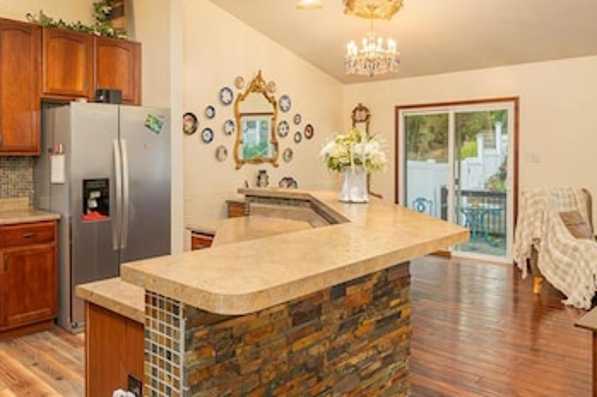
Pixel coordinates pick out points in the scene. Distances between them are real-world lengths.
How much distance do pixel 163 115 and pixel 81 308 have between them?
1.79 meters

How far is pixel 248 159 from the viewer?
6213 mm

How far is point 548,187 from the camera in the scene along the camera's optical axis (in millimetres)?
6296

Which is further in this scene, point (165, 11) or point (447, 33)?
point (447, 33)

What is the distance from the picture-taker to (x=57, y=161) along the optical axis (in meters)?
3.84

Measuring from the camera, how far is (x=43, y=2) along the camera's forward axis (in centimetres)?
418

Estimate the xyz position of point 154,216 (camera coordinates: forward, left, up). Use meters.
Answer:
(4.36, 1.31, -0.16)

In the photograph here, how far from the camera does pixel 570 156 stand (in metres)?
6.14

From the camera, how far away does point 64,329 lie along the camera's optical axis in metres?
3.90

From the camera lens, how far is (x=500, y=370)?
350 centimetres

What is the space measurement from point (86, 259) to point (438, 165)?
493 cm

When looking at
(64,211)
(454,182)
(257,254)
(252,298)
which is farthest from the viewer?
(454,182)

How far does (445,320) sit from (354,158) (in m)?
2.11

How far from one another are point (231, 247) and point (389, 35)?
5.05 m

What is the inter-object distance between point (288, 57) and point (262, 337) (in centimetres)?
581

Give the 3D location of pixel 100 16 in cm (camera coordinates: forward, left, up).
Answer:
(446, 191, 175)

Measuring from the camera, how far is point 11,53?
3.71m

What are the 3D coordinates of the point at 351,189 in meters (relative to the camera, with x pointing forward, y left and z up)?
(3.02, -0.30, 0.06)

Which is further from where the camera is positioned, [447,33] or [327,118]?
[327,118]

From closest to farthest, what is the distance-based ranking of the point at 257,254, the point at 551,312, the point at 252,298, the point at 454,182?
the point at 252,298, the point at 257,254, the point at 551,312, the point at 454,182

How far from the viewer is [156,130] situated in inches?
170

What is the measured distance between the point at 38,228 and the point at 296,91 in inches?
163

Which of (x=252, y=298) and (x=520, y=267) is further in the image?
(x=520, y=267)
